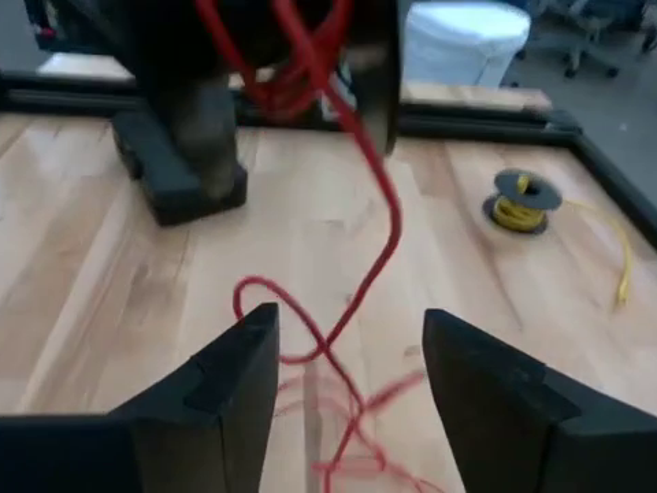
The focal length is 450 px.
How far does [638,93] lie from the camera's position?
291.8cm

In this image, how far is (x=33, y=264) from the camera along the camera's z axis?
347mm

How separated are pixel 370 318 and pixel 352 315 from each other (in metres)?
0.014

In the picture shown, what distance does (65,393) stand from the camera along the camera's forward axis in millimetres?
274

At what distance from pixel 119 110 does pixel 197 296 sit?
0.307 metres

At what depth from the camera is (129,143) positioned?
1.392ft

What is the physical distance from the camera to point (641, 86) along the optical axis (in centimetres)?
300.1

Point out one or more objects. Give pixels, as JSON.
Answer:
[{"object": "red strand", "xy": [394, 217]}]

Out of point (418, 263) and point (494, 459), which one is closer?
point (494, 459)

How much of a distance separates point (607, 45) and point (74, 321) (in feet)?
13.749

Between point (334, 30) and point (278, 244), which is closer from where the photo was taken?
point (334, 30)

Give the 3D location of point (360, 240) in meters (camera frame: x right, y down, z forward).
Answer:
(0.030, -0.006, 0.415)

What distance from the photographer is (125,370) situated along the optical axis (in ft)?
0.953

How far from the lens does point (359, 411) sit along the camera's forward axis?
29.0 centimetres

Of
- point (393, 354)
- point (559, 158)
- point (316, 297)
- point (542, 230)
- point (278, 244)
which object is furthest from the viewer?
point (559, 158)

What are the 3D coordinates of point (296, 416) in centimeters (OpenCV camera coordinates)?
(-2.1, 10.9, 28.2)

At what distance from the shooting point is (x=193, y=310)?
1.096 feet

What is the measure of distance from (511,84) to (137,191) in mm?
2924
